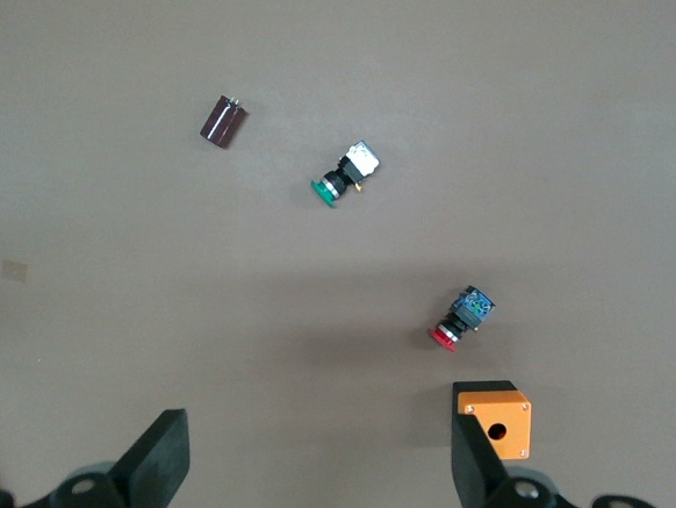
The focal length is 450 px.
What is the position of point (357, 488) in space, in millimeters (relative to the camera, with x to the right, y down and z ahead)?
(26, 313, 592)

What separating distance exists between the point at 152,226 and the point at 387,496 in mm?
463

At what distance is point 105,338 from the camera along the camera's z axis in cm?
57.1

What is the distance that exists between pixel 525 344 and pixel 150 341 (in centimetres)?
47.4

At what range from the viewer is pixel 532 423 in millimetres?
574

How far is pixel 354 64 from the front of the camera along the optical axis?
519 mm

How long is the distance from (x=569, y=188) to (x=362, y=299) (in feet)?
0.933

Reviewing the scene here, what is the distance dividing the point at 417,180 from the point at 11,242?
1.638 ft

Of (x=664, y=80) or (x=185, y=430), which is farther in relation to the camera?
(x=664, y=80)

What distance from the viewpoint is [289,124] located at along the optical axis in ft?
1.739

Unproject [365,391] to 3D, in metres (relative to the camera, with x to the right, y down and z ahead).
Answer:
(0.035, 0.176, 0.574)

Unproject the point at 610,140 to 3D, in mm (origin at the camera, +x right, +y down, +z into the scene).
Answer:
(326, -136, 523)

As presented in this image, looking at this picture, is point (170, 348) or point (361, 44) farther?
point (170, 348)

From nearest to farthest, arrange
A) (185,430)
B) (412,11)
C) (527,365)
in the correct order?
(185,430) < (412,11) < (527,365)

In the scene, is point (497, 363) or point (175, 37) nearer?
point (175, 37)

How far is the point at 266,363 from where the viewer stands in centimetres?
57.1

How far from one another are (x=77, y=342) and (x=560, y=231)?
618 mm

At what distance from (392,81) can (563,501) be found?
1.607 feet

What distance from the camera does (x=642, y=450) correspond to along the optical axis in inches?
22.65

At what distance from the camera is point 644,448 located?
57.5 cm

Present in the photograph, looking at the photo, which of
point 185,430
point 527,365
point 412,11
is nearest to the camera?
point 185,430

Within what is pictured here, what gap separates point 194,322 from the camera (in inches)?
22.29

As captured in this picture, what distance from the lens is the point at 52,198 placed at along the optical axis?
0.548m
